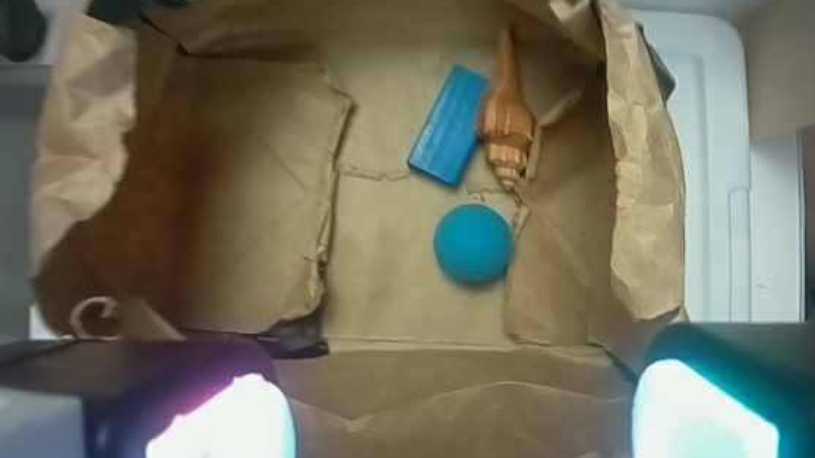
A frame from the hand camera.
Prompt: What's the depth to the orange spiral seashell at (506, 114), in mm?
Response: Around 249 mm.

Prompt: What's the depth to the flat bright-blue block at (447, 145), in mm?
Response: Around 262 mm.

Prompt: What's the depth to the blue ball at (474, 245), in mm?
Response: Around 241 mm.

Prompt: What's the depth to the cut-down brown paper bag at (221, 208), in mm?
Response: Around 268 mm.

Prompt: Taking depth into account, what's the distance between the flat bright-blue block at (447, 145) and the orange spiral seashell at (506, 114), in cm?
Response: Around 3.6 cm.

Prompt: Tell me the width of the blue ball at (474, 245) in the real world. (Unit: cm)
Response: Around 4.0 cm.

